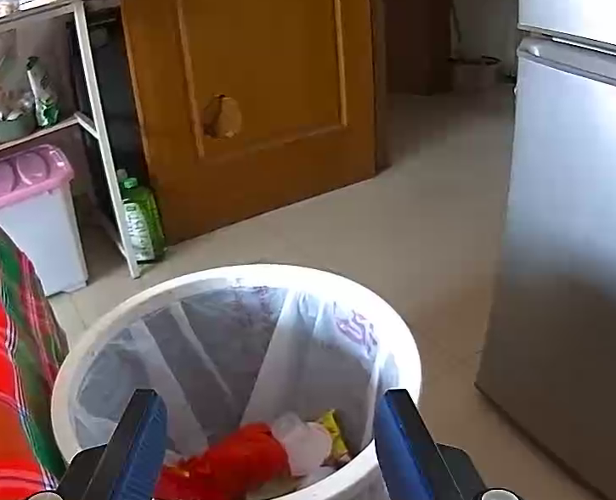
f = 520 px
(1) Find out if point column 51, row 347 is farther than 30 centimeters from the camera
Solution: yes
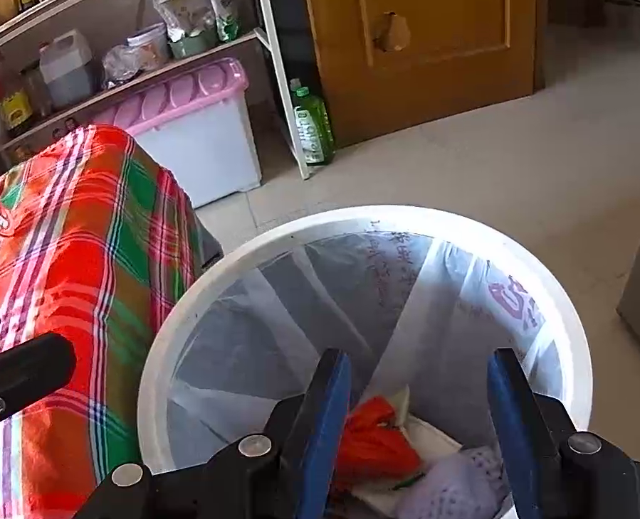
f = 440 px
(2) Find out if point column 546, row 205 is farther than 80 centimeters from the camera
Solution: yes
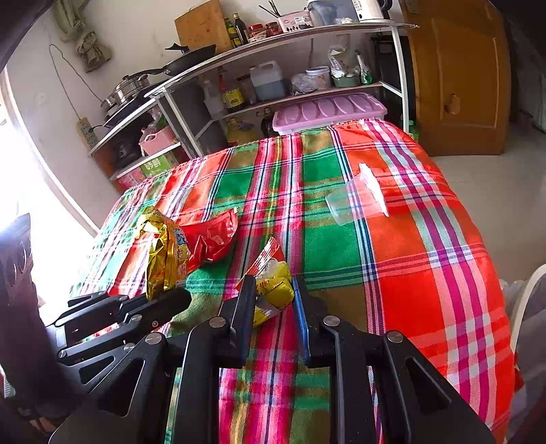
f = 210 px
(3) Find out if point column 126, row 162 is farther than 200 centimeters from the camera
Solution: no
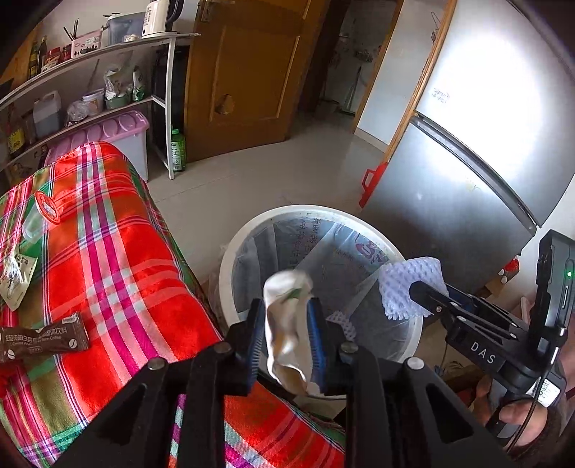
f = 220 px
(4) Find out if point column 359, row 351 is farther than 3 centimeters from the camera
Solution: yes
